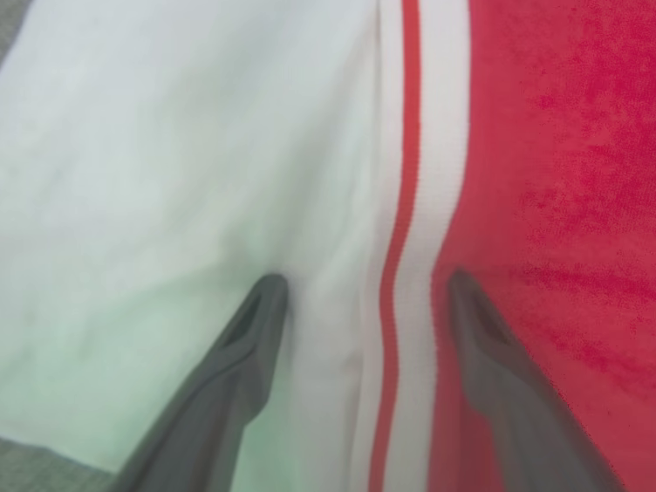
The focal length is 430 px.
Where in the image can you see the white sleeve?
(133, 174)

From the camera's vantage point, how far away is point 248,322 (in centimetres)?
8.9

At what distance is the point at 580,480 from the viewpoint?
54 mm

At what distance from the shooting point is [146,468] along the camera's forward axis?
2.46 inches

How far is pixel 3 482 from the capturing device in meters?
0.09
